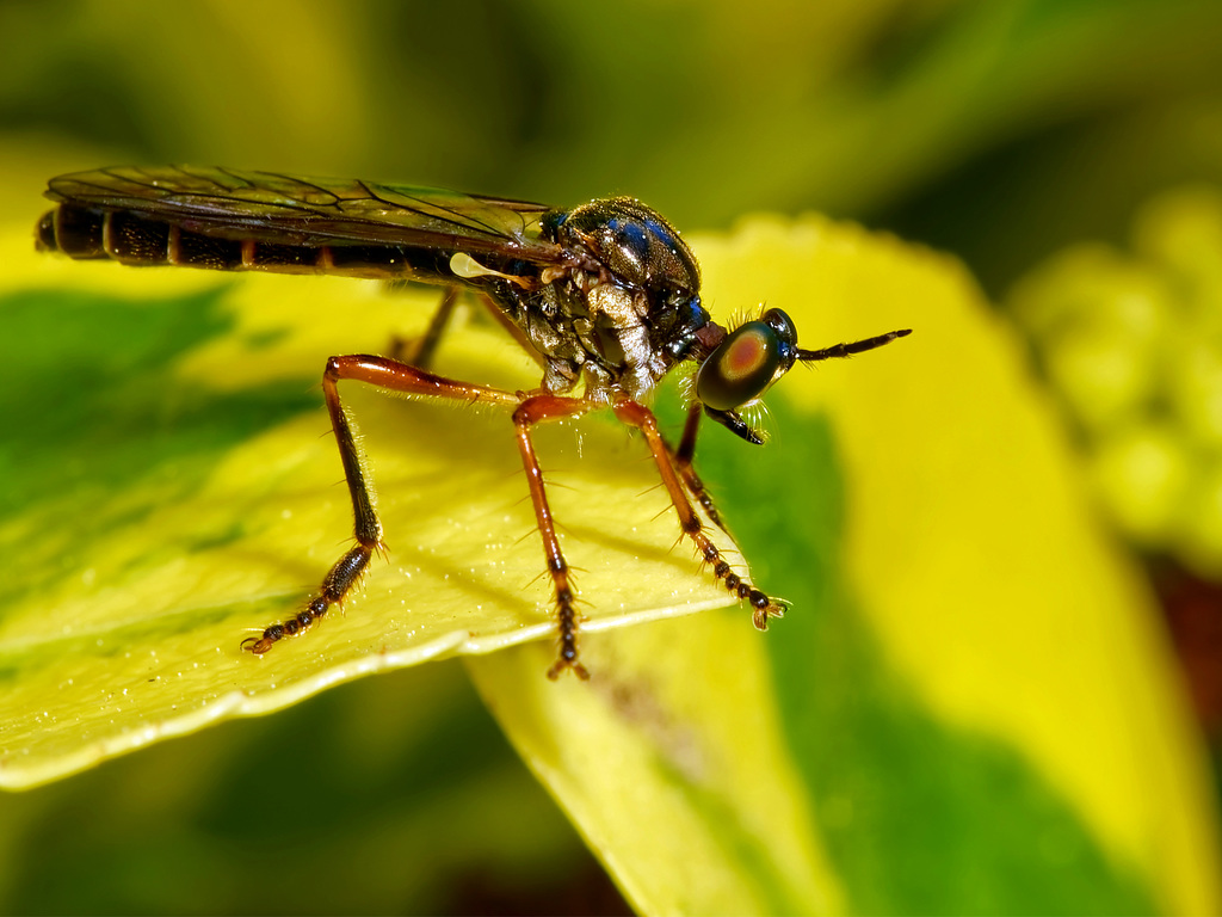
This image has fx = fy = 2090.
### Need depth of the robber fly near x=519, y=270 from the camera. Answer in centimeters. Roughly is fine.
Looks like 3 cm.

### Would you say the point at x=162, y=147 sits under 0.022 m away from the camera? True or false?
False

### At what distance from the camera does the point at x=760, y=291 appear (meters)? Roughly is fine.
The depth is 0.03 m.

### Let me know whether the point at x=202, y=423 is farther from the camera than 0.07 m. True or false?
False

